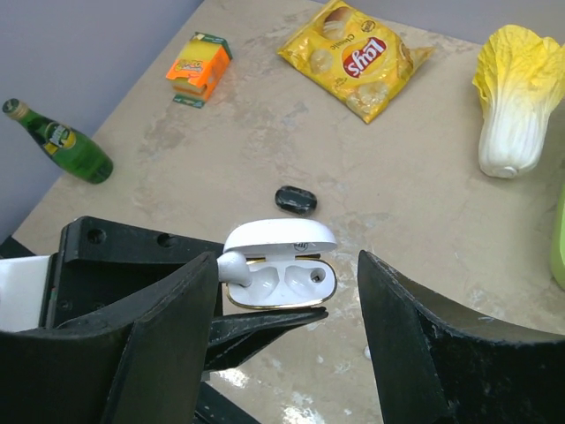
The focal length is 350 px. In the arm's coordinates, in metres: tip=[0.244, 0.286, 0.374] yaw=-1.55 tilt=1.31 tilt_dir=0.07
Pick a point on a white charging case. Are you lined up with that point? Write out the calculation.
White charging case: pixel (287, 278)
Spot straight below the gripper: (294, 272)
Gap right in the image ≈ -0.004 m
Gap up in the image ≈ -0.003 m
Image right, in the arm's axes = (cos(yaw), sin(yaw)) = (cos(-1.55), sin(-1.55)) = (0.021, -1.000)
Image up, in the arm's axes = (-sin(yaw), cos(yaw)) = (1.000, 0.021)
Move = gap right * image right + gap up * image up = -0.004 * (0.021, -1.000) + (-0.003) * (1.000, 0.021) = (-0.003, 0.004) m
New position = tip + move = (0.244, 0.286) + (-0.003, 0.004) = (0.241, 0.290) m
Length of the move = sqrt((-0.003)^2 + 0.004^2) = 0.005 m
Lined up (within 0.02 m)? 0.005 < 0.02, so yes
